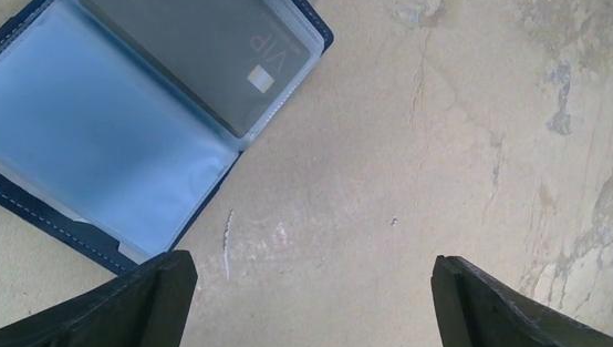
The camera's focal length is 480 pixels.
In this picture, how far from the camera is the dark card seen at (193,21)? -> 20.3 cm
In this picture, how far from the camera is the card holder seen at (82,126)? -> 18.9 cm
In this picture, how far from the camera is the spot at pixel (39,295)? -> 20.4 cm
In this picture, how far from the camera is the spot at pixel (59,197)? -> 18.7 cm
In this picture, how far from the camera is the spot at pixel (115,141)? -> 19.6 cm
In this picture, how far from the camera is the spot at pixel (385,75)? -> 27.8 cm
